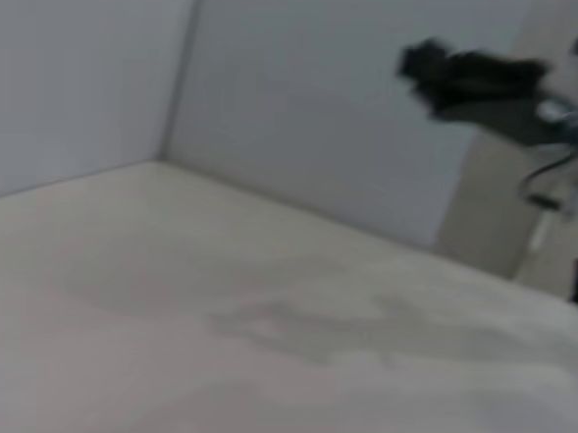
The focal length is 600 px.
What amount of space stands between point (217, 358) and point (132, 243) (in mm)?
176

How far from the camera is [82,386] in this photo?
0.322 meters

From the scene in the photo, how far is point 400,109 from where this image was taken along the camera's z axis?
0.760 meters

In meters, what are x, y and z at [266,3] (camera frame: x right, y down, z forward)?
(-0.029, -0.272, 0.770)

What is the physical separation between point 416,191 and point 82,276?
471 mm

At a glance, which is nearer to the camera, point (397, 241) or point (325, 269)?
point (325, 269)

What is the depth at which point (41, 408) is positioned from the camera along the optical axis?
297mm

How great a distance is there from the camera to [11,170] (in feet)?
1.778

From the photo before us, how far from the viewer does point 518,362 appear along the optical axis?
523 millimetres

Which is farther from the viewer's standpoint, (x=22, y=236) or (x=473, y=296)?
(x=473, y=296)

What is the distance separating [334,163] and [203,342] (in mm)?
444

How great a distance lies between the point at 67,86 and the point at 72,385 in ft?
1.153

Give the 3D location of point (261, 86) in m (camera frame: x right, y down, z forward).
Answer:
(-0.037, -0.173, 0.798)

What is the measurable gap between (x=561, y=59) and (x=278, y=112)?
3.830ft

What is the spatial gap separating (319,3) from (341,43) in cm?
5.6

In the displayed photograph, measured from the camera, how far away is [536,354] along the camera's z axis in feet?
1.815

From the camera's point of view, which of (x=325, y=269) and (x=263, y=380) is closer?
(x=263, y=380)

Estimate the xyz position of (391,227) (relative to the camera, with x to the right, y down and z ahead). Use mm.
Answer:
(135, 14, 794)

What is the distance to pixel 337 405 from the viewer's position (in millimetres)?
372

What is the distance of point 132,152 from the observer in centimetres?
75.3

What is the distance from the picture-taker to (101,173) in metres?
0.685

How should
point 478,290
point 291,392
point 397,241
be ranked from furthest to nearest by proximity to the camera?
point 397,241 → point 478,290 → point 291,392

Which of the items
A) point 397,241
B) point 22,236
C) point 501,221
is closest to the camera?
point 22,236
